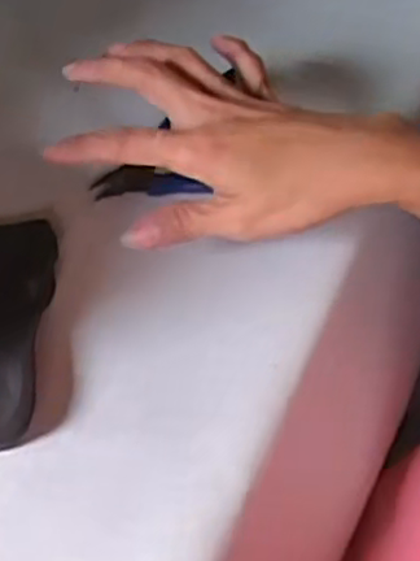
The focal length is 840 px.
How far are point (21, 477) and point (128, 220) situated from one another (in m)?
0.143

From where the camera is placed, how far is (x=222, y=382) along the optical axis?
1.395ft

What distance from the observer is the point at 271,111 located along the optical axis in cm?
39.5

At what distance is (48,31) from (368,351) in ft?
0.923

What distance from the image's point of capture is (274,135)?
1.265 feet

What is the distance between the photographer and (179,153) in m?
0.388

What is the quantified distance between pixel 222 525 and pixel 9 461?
0.102 meters

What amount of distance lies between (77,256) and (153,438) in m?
0.105

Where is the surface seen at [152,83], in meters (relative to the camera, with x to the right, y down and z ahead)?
(-0.028, -0.095, 0.397)

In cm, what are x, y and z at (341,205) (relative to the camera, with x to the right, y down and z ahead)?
(6.0, -3.5, 39.2)

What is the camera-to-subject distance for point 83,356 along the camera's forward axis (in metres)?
0.429

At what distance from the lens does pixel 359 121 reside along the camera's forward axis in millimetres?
391

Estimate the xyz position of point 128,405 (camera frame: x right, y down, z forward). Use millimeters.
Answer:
(-40, 59, 419)

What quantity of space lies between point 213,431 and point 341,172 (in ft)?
0.450

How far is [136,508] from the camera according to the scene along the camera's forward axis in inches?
15.79

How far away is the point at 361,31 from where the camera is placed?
57.1cm

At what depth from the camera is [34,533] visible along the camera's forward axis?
395 mm

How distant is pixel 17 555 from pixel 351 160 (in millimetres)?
230
